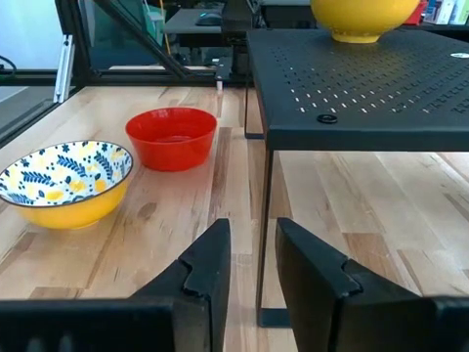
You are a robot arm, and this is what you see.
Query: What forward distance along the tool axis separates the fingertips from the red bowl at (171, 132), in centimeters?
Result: roughly 36.4 centimeters
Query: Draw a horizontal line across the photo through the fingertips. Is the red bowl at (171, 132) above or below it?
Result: above
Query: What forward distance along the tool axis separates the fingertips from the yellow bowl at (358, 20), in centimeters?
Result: roughly 25.1 centimeters
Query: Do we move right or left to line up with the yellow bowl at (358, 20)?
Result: right
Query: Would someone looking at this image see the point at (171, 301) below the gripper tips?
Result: yes
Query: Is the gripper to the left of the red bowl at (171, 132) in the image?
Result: no
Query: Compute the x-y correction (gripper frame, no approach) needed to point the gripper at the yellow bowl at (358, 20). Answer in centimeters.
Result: right: 12.1 centimeters and up: 9.2 centimeters
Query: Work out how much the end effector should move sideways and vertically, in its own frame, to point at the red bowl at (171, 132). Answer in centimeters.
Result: left: 8.9 centimeters and down: 4.6 centimeters
